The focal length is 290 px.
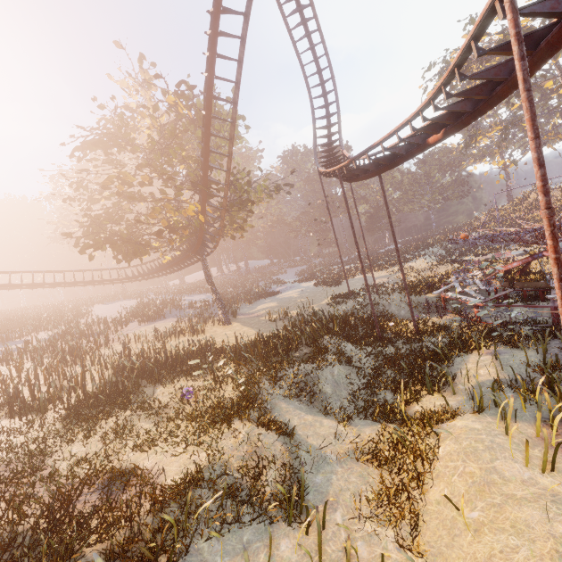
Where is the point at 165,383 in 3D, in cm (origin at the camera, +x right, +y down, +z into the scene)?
(-584, 516, 1442)

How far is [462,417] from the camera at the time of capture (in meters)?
8.41

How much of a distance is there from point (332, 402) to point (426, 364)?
13.2ft

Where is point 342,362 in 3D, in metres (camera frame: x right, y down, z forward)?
(2.90, 3.81, 13.35)

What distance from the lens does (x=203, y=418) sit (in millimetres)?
9808

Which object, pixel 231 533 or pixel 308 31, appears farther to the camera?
pixel 308 31

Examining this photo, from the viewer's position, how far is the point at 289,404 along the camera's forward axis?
10.8m

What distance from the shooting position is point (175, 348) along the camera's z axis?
1733 centimetres

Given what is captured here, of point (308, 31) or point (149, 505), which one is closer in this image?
point (149, 505)

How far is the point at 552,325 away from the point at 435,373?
5392 millimetres

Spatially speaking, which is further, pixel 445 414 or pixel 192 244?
pixel 192 244

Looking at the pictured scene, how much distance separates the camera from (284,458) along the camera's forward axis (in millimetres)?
8027

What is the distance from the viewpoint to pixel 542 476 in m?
5.97

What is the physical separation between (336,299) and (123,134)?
20163 mm

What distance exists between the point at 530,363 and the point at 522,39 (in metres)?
10.2

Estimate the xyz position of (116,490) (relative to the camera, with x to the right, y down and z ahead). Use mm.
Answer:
(-4372, 5554, 7577)

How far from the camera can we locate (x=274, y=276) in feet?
214

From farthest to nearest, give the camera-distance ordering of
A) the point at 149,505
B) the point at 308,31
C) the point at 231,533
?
the point at 308,31 → the point at 149,505 → the point at 231,533

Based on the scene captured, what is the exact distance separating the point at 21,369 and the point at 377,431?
2019cm

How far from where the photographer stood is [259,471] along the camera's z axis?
7689 mm

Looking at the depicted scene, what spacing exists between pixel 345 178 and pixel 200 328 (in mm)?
15120

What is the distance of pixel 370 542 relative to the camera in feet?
19.7

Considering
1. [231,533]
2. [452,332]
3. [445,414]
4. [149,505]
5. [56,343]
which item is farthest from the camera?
[56,343]
